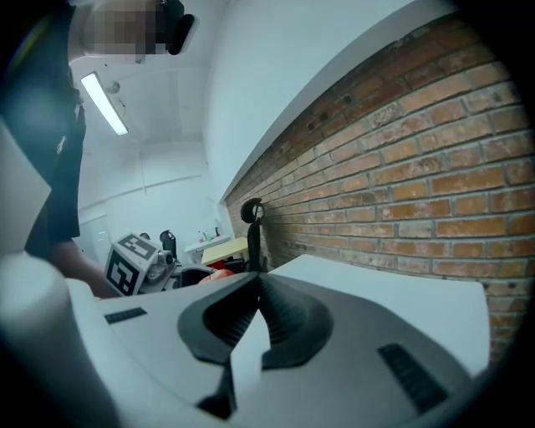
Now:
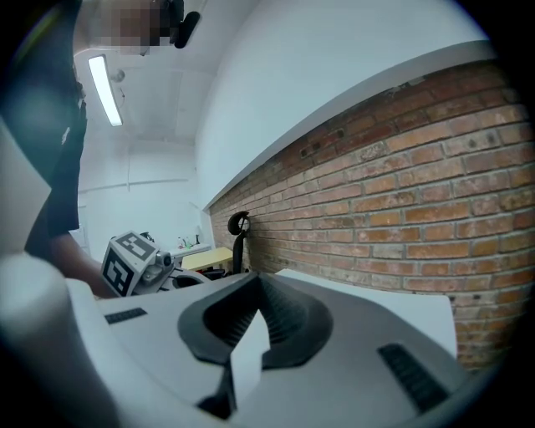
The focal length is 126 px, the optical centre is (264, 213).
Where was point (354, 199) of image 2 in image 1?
[373, 171]
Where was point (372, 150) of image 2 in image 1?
[385, 113]
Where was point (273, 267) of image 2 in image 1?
[291, 254]
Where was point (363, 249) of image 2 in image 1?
[387, 228]
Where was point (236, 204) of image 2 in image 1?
[250, 192]
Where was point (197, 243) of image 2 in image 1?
[217, 235]
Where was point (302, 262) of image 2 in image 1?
[321, 247]
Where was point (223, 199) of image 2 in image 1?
[237, 189]
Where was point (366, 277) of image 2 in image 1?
[392, 260]
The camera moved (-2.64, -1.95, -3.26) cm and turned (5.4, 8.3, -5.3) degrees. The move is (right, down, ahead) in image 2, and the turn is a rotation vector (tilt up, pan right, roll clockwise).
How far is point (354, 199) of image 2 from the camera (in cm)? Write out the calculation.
Same point in image 1: (373, 171)
Lens distortion: too large to triangulate
Depth ≈ 39.5 cm
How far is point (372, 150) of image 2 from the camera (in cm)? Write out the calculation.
Same point in image 1: (385, 113)
Lens distortion: too large to triangulate
Depth ≈ 31.6 cm
